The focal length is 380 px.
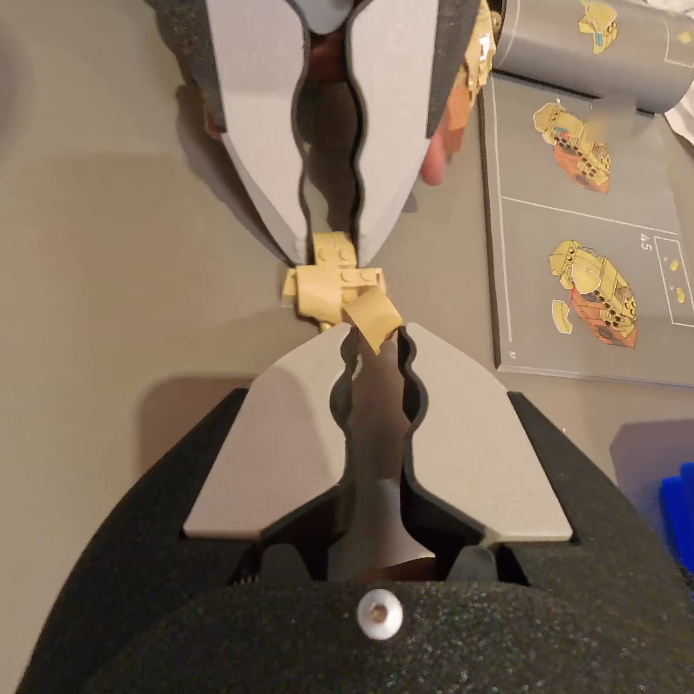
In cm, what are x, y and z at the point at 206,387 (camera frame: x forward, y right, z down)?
(14.7, -5.2, 1.5)

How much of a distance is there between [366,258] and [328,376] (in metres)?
0.075

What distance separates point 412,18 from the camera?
0.378ft

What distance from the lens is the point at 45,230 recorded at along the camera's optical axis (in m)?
0.157

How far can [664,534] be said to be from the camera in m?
0.153

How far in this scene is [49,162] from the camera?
6.54 inches

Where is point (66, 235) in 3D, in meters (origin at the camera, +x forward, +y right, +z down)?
(0.158, -0.107, -0.043)

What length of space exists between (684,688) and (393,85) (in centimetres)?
15.4

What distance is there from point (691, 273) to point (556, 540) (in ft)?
0.762

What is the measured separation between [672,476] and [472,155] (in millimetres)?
191

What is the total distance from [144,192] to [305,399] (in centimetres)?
13.1

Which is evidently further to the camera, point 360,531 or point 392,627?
point 360,531

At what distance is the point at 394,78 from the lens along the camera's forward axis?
123mm

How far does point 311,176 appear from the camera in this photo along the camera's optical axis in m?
0.184

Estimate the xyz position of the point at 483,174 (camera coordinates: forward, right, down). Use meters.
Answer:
(0.201, 0.076, -0.094)

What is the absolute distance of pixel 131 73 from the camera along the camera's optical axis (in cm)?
18.6

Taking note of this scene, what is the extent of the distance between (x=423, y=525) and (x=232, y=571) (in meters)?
0.035

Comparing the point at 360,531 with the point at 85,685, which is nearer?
the point at 85,685

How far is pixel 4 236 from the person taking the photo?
0.506 ft

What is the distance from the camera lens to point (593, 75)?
211 millimetres
